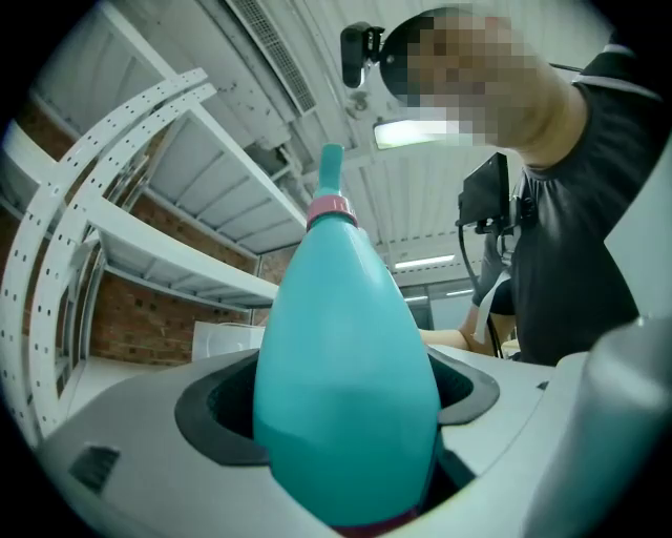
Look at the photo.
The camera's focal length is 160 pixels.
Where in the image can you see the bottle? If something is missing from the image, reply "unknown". (x=345, y=357)
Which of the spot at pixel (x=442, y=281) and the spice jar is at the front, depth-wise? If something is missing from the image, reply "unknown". unknown
